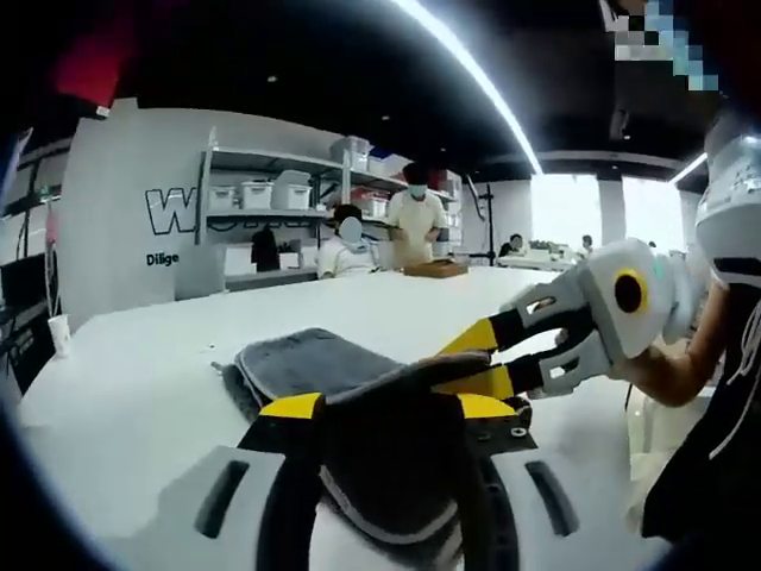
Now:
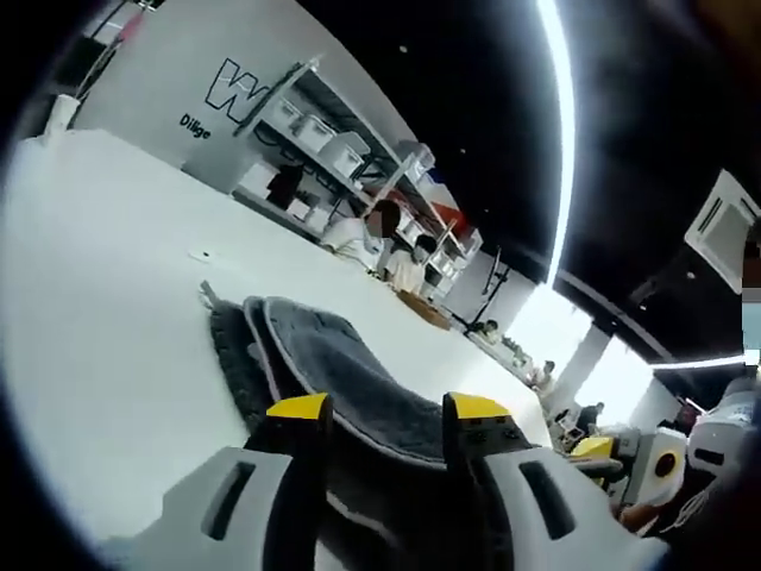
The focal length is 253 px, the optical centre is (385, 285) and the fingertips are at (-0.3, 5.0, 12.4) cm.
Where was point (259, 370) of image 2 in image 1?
[253, 398]
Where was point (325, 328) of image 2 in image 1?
[300, 344]
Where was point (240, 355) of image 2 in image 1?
[244, 390]
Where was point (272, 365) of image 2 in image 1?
[256, 392]
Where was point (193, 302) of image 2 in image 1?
[209, 378]
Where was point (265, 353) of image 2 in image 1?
[251, 385]
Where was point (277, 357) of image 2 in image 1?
[253, 385]
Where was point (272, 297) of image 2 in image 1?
[246, 347]
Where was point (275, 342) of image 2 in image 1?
[249, 375]
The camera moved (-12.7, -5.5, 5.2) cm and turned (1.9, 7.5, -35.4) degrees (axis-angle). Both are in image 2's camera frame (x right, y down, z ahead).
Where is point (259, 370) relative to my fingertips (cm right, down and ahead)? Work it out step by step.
Match in image 1: (253, 398)
Lens distortion: too large to triangulate
Depth ≈ 16.1 cm
Right of the camera ≈ -9.2 cm
Down from the camera ≈ 6.2 cm
From the fingertips = (right, down, depth) − fingertips = (-9.2, 6.2, 16.1) − (-0.3, 5.0, 12.4) = (-8.9, 1.2, 3.7) cm
Is that point where the fingertips would close? no
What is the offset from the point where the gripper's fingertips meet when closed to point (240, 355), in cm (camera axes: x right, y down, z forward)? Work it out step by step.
Match in image 1: (244, 390)
Lens distortion: too large to triangulate
Depth ≈ 16.4 cm
Right of the camera ≈ -10.9 cm
Down from the camera ≈ 5.3 cm
From the fingertips = (right, down, depth) − fingertips = (-10.9, 5.3, 16.4) − (-0.3, 5.0, 12.4) = (-10.6, 0.3, 4.0) cm
Is that point where the fingertips would close? no
